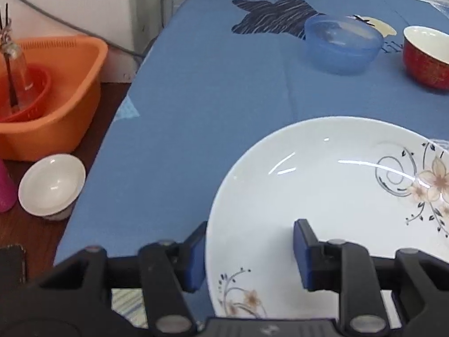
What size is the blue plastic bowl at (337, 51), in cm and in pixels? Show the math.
Real size ≈ 9.0 cm
Edges: (305, 41), (380, 49)
Size in the image = √((380 − 305)² + (49 − 41)²) = 75 px
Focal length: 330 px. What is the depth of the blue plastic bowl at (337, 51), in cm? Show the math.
Distance from the camera = focal length × real size ÷ size in the image = 330 × 9.0 ÷ 75 = 39.6 cm
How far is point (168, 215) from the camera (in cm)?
23.0
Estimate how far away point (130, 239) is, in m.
0.211
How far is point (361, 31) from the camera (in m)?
0.414
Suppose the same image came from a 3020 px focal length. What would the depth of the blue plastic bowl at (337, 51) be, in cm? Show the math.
Distance from the camera = focal length × real size ÷ size in the image = 3020 × 9.0 ÷ 75 = 362.4 cm
